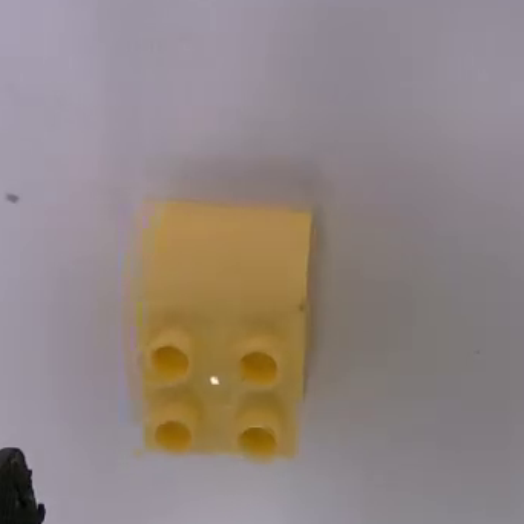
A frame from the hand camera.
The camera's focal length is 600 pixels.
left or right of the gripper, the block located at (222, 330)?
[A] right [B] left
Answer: [B] left
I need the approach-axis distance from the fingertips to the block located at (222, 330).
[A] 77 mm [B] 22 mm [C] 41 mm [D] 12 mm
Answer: [B] 22 mm
